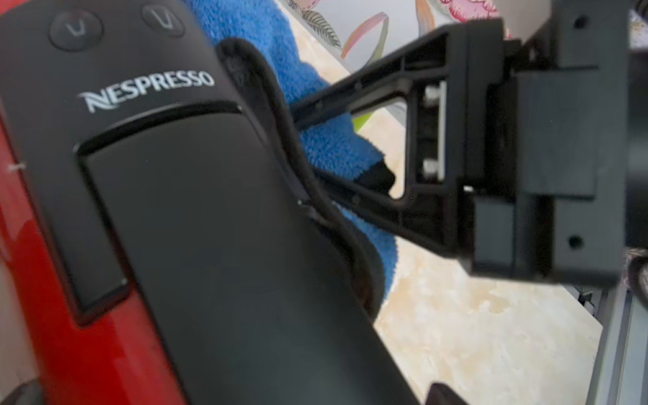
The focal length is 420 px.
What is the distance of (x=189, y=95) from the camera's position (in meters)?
0.089

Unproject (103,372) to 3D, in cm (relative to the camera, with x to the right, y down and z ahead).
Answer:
(-3.9, 2.8, 6.9)

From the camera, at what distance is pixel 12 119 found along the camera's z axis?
77 mm

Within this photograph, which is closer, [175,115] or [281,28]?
[175,115]

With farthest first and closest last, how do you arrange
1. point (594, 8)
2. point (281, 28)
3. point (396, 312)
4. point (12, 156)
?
1. point (396, 312)
2. point (281, 28)
3. point (594, 8)
4. point (12, 156)

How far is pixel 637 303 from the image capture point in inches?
21.36

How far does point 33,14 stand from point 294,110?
0.089 meters

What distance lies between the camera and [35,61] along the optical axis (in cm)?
8.1

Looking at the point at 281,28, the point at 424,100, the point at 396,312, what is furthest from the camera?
the point at 396,312

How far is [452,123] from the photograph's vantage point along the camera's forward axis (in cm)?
12.9

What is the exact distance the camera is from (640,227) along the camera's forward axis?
13.0 cm

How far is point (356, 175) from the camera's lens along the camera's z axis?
15.2 cm

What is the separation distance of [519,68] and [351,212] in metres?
0.062

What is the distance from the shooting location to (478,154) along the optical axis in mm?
128

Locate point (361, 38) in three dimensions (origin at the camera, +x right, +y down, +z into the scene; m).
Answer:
(0.044, -0.200, 0.551)

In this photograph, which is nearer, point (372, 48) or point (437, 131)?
point (437, 131)

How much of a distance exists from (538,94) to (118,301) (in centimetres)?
9.9

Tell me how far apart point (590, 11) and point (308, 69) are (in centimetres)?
8.3

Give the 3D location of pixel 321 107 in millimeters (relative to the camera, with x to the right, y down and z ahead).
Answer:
(-2, -32, 150)

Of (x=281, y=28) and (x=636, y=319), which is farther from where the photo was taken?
(x=636, y=319)

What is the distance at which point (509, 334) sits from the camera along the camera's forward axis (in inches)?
16.40

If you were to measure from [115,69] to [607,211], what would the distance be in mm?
111

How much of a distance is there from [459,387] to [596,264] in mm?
285
